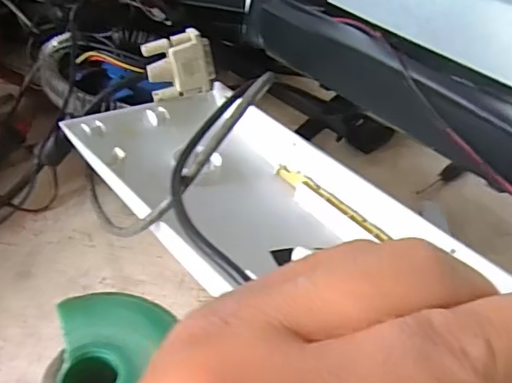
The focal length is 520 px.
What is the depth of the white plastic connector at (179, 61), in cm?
32.0
